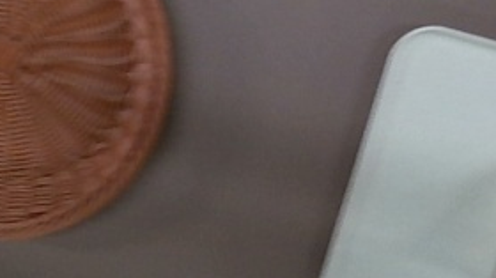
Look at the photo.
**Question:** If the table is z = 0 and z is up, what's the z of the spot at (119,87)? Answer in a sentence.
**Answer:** It's 0.016 m up.

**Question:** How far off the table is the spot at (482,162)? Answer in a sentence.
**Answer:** Its height is 0.000 m.

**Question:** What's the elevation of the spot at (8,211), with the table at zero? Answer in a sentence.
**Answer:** Its height is 0.038 m.

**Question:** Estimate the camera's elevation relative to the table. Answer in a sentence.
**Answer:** It's 0.572 m up.

